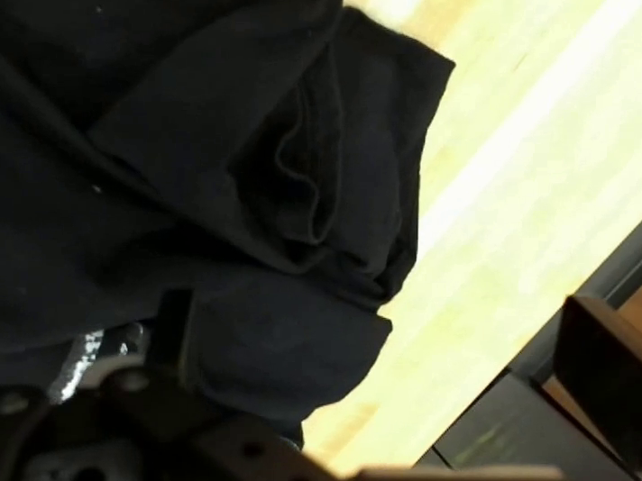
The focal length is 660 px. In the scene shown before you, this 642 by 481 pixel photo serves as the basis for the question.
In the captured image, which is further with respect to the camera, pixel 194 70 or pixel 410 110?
pixel 410 110

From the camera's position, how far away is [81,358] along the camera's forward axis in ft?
0.87

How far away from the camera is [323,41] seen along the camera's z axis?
0.893ft

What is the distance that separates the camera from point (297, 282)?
31.3 cm

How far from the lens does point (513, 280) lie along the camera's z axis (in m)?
0.48

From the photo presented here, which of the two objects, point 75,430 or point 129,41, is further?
point 129,41

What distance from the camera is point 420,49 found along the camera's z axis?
1.076 feet

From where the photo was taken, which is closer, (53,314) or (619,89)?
(53,314)

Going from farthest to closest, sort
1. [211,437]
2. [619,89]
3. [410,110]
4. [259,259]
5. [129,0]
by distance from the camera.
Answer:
[619,89] → [410,110] → [259,259] → [129,0] → [211,437]

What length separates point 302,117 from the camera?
0.980 feet

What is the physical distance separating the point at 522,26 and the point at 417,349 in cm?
22.3

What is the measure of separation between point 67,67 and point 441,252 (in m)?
0.27

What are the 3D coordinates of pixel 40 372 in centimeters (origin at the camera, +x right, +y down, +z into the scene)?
(-11.5, 5.4, 26.2)

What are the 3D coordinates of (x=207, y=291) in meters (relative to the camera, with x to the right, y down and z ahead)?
(-0.049, 0.022, 0.281)

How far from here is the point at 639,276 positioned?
2.36 m

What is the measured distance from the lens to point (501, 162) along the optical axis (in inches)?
16.35

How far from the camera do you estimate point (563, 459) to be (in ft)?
6.95

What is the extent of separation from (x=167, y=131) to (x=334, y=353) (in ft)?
0.54

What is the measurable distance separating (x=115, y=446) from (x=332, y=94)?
0.724 ft

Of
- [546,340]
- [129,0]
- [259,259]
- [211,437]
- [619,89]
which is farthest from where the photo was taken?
[546,340]

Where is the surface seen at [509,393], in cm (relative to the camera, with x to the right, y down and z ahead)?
(62.3, 51.3, 227.8)

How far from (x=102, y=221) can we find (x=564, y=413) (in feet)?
7.26

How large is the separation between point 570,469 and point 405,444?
1798 millimetres
